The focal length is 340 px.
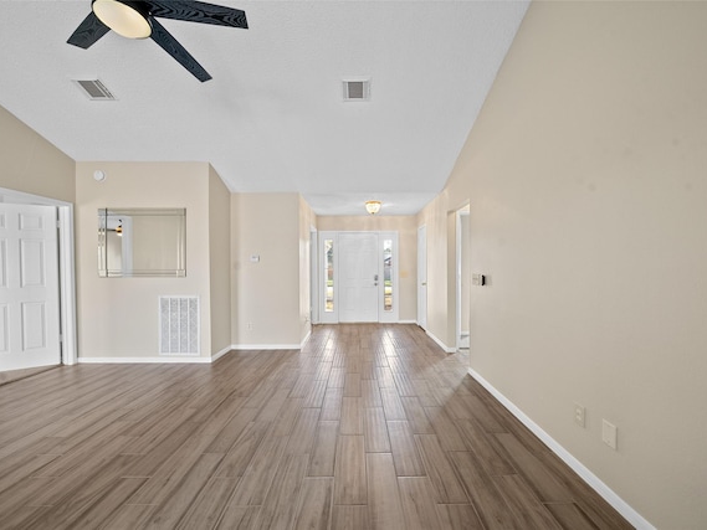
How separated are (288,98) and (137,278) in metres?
3.14

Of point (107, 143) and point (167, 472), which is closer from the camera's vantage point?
point (167, 472)

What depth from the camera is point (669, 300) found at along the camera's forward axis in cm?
152

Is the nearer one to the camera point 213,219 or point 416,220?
point 213,219

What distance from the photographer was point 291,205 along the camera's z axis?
5.30 metres

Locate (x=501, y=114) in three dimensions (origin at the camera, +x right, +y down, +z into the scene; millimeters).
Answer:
(1344, -1367, 3095)

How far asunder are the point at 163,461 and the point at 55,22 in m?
3.45

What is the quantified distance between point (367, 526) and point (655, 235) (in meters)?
1.96

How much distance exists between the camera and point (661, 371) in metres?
1.57

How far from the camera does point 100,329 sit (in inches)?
179

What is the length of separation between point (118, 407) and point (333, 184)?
3.67m

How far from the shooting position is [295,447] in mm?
2427

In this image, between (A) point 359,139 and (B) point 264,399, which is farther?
(A) point 359,139

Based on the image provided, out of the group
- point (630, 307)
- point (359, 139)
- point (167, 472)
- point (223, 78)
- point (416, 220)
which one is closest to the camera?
point (630, 307)

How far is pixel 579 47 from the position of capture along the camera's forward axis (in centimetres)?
208

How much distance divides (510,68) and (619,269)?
2.01m

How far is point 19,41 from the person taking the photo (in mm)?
2872

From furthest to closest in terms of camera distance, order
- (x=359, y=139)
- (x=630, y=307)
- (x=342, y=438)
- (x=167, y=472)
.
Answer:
1. (x=359, y=139)
2. (x=342, y=438)
3. (x=167, y=472)
4. (x=630, y=307)

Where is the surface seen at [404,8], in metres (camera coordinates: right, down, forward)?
(0.38, -1.92, 2.55)

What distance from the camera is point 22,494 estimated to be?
195 cm

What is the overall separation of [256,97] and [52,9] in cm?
157

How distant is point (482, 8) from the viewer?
8.40ft

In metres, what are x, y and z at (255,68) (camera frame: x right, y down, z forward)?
(-0.88, -1.76, 3.06)
